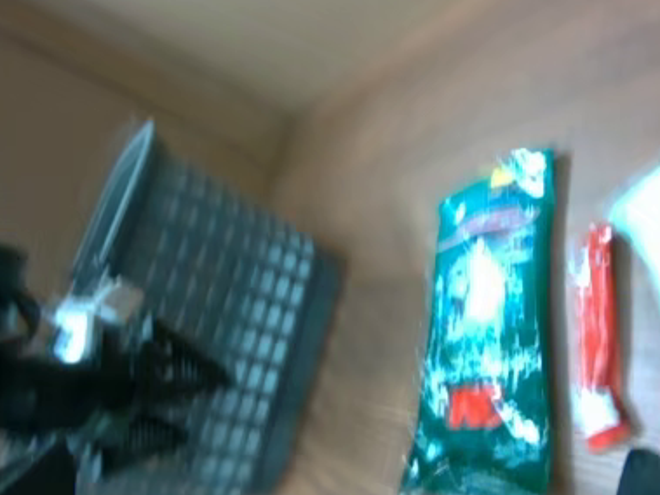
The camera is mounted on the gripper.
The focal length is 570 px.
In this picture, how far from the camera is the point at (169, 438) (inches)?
approximately 18.6 in
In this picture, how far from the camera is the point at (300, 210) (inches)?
approximately 35.9 in
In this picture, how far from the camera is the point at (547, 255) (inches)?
approximately 17.2 in
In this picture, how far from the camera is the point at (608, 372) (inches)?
approximately 14.0 in
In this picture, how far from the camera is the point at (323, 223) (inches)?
approximately 32.5 in
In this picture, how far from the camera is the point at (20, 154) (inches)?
approximately 35.5 in
